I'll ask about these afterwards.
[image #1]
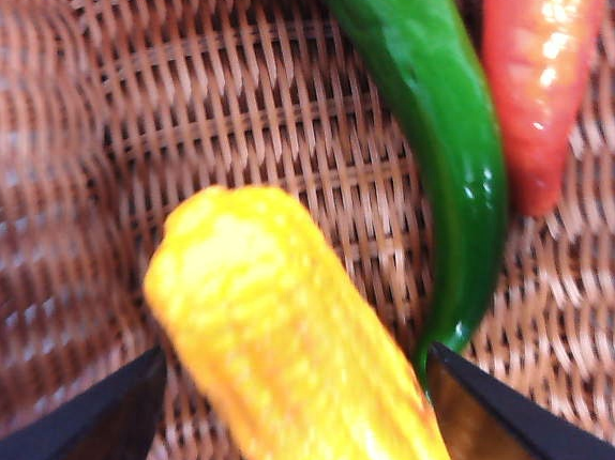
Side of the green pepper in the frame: right.
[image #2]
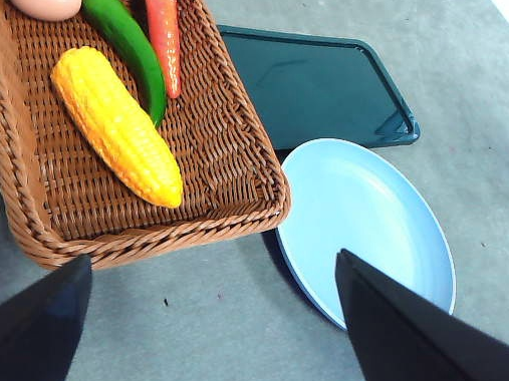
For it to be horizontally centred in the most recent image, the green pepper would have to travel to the right.
